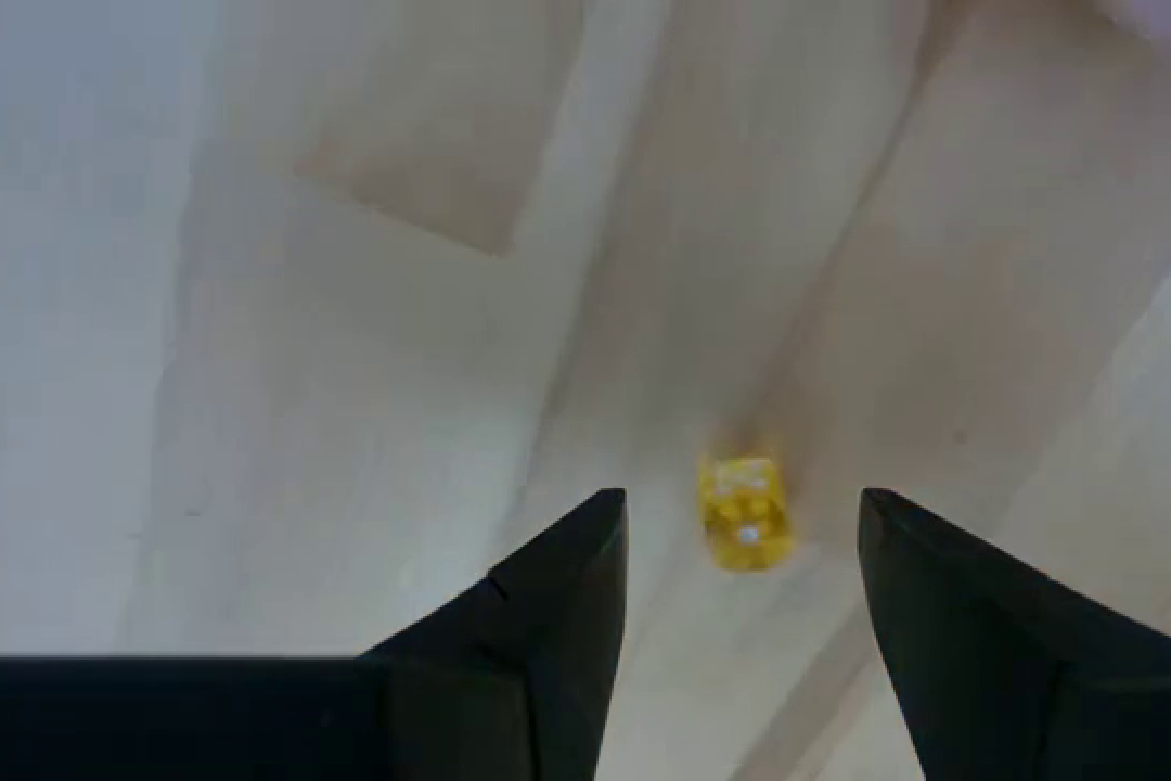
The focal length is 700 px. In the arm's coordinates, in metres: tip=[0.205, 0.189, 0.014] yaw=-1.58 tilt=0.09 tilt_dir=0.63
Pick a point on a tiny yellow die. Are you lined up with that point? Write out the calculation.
Tiny yellow die: at (749, 539)
Spot straight below the gripper: (734, 477)
Offset right in the image ≈ 0.002 m
Offset up in the image ≈ -0.012 m
Image right, in the arm's axes = (cos(yaw), sin(yaw)) = (cos(-1.58), sin(-1.58)) = (-0.009, -1.000)
Image up, in the arm's axes = (-sin(yaw), cos(yaw)) = (1.000, -0.009)
Move = offset right * image right + offset up * image up = 0.002 * (-0.009, -1.000) + (-0.012) * (1.000, -0.009) = (-0.012, -0.002) m
New position = tip + move = (0.205, 0.189) + (-0.012, -0.002) = (0.193, 0.187) m
Length of the move = sqrt((-0.012)^2 + (-0.002)^2) = 0.012 m
Lined up (within 0.02 m)? 0.012 < 0.02, so yes
